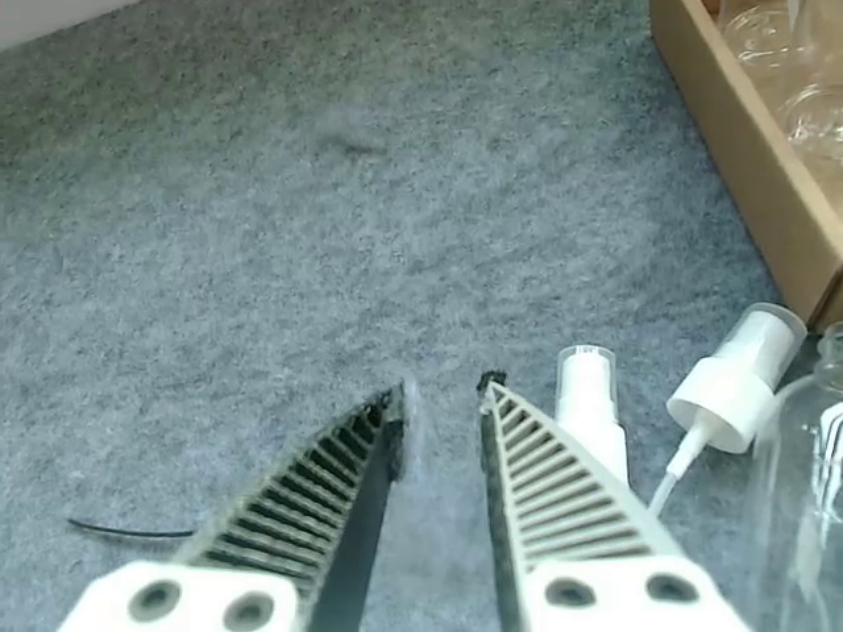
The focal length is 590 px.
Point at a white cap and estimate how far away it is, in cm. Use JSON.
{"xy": [725, 395], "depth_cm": 16.1}
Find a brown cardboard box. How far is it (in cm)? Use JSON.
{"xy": [792, 217], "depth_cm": 16.4}
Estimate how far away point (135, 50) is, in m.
0.372
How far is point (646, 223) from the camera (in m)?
0.214
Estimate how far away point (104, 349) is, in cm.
26.4
